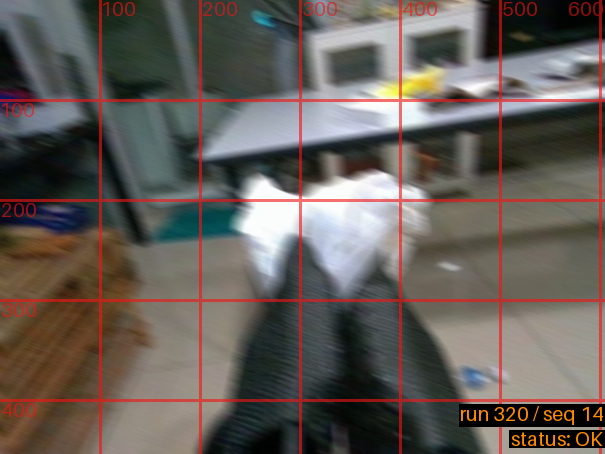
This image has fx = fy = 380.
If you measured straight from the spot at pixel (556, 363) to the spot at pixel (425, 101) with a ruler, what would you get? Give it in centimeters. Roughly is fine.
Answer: 79 cm
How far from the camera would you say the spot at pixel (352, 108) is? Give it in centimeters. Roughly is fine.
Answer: 81 cm
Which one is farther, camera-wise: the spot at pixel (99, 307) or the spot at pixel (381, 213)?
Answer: the spot at pixel (99, 307)
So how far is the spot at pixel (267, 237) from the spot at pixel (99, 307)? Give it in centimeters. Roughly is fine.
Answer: 121 cm
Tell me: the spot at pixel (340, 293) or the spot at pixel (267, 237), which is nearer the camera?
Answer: the spot at pixel (340, 293)
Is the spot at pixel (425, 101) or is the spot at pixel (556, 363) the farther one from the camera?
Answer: the spot at pixel (556, 363)
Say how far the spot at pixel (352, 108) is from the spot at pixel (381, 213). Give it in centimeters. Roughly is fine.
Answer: 77 cm
